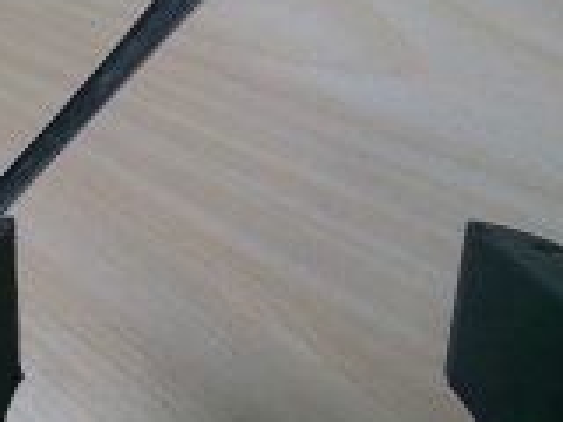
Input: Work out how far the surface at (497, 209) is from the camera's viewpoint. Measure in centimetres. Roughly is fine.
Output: 14
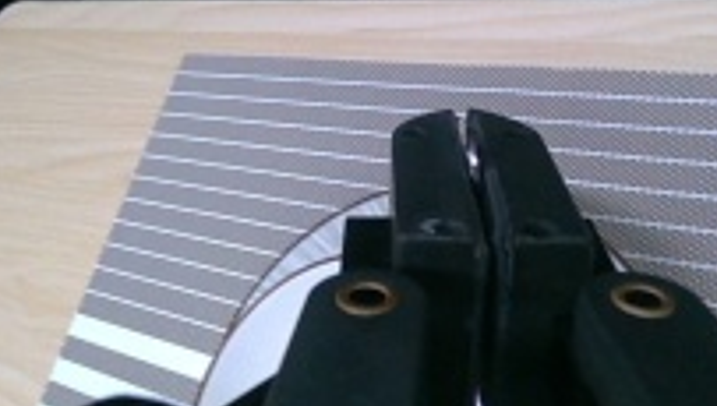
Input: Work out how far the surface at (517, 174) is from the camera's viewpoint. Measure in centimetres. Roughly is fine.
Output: 9
